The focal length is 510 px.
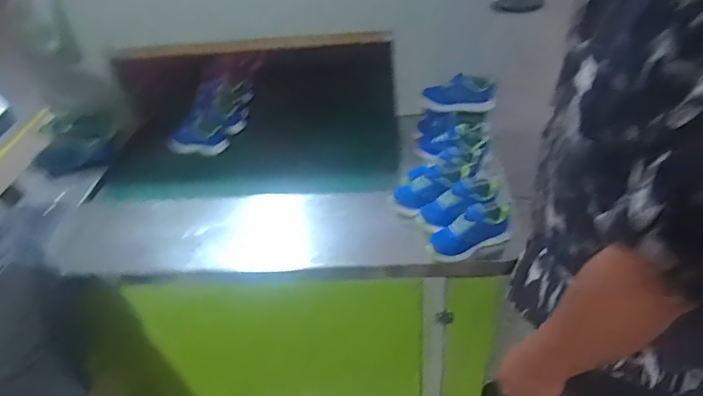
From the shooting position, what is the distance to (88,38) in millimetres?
1418

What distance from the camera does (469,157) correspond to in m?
1.166

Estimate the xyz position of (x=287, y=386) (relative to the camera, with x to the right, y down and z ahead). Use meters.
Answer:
(-0.167, 0.491, 1.334)

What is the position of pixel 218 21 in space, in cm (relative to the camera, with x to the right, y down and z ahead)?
(-36.3, -48.5, 140.3)

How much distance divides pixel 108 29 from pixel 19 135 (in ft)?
1.216

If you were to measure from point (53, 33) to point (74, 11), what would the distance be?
9.6 centimetres

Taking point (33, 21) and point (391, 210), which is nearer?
point (391, 210)

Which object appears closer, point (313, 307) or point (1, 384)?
point (1, 384)

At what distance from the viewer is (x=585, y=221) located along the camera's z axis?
62.1 centimetres

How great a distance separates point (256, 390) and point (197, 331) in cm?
23.8

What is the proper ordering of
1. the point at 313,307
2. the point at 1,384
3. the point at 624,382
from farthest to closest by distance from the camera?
the point at 313,307, the point at 1,384, the point at 624,382

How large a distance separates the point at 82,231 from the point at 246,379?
0.541m

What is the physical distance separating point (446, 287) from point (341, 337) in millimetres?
295

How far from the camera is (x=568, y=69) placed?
623 millimetres

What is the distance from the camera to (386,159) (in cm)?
146.2

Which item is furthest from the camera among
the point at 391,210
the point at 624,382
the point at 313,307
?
the point at 313,307

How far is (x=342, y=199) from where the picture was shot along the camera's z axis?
3.790ft

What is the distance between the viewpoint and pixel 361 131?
1459 millimetres

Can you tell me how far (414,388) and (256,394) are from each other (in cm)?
40.9

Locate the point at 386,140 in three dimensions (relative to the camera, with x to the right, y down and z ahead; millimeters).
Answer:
(99, -161, 1435)

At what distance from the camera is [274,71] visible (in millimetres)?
1453

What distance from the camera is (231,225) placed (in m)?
1.142

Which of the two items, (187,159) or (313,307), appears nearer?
(313,307)
